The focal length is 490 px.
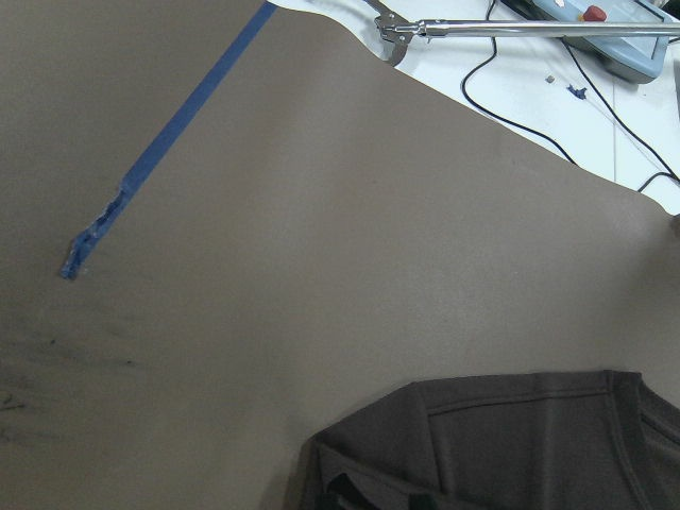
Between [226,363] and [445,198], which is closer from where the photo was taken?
[226,363]

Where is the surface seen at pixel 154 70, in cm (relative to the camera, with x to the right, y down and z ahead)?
(-11.4, -11.5, 30.3)

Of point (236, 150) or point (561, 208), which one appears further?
point (561, 208)

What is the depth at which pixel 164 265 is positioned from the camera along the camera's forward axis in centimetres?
24.8

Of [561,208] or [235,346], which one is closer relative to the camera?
[235,346]

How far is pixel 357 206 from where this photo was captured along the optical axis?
1.005 feet

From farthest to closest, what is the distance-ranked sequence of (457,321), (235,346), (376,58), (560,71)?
1. (560,71)
2. (376,58)
3. (457,321)
4. (235,346)

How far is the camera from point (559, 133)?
60.0 cm

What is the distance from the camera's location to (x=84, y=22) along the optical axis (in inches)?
11.91

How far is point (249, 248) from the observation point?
0.268 metres

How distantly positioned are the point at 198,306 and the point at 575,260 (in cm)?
25.8

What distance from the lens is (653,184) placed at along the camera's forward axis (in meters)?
0.616

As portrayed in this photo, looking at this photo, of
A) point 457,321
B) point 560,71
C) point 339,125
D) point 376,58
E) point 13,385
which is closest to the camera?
point 13,385

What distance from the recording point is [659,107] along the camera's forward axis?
712mm

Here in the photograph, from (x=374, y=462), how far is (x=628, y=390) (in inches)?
7.00

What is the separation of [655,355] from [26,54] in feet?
1.419

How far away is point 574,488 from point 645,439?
0.067m

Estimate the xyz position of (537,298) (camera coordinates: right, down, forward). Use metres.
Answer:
(0.127, 0.026, 0.320)

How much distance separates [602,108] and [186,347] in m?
0.648

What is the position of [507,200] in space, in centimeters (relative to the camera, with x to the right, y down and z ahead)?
(11.9, -4.1, 35.4)

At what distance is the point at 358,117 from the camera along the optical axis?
0.343 metres

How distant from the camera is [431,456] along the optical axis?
0.247 metres

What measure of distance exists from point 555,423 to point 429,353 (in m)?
0.082
